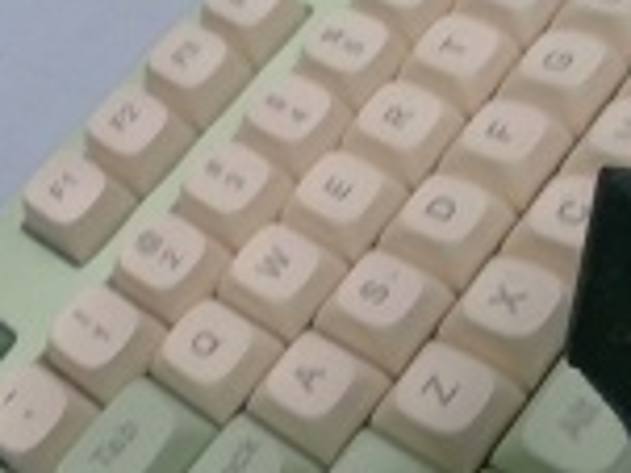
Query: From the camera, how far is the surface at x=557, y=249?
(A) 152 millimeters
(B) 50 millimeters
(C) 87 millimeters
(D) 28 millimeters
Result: (A)
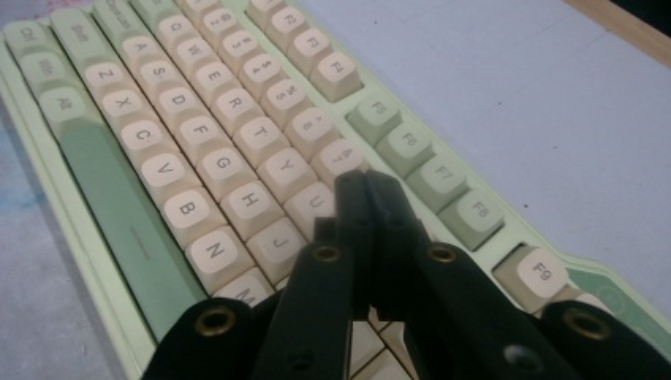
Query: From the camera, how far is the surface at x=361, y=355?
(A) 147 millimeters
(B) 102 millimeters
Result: (B)
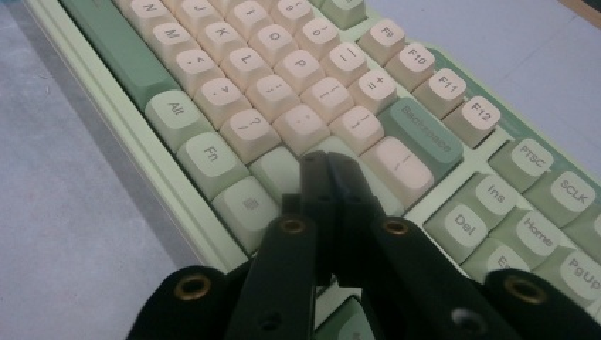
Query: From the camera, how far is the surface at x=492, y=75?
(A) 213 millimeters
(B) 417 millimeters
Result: (A)
